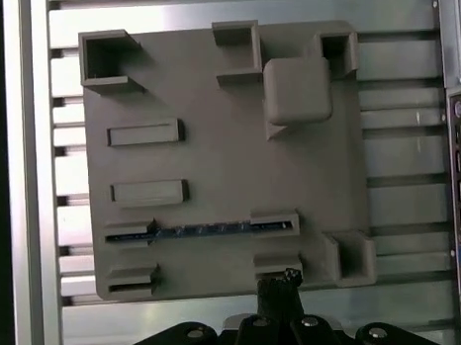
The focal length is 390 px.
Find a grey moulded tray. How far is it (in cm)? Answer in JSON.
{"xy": [227, 158], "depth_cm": 30.8}
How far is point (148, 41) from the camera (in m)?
0.311
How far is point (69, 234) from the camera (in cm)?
31.1
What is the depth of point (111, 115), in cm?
30.8
